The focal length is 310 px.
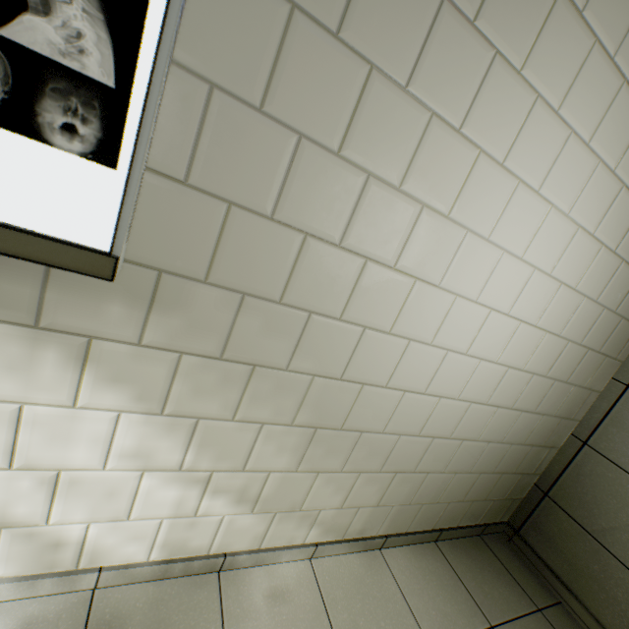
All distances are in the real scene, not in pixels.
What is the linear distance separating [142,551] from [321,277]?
1.35 meters

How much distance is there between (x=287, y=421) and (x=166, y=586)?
91 cm

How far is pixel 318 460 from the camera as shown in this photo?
4.80 ft

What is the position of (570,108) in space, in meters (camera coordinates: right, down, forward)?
(0.97, -0.78, 1.19)

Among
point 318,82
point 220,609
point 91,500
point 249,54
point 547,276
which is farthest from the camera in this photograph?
point 547,276

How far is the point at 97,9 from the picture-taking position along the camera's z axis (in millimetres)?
596

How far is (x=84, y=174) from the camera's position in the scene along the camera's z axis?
68 centimetres

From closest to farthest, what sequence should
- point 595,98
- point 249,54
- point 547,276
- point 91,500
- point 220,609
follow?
1. point 249,54
2. point 91,500
3. point 595,98
4. point 220,609
5. point 547,276

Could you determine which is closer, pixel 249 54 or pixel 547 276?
pixel 249 54

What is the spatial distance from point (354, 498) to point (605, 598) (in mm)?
1816

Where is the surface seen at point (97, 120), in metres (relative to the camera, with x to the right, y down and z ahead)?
(-0.45, -0.41, 0.66)

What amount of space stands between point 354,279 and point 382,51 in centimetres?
67

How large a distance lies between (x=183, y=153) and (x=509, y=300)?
148cm

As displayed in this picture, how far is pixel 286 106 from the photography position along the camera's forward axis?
2.81 feet

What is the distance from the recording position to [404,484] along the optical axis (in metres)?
1.80

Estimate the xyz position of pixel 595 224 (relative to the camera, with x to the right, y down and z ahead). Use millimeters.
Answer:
(1336, -428, 1497)

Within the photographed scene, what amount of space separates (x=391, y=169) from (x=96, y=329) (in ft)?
3.38

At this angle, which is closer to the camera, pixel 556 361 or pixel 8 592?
pixel 8 592

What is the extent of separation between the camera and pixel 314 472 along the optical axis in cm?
149

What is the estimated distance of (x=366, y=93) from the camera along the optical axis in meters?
0.91

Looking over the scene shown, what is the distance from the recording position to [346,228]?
1.06m

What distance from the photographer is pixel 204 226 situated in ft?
2.96

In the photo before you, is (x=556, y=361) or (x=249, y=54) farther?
(x=556, y=361)
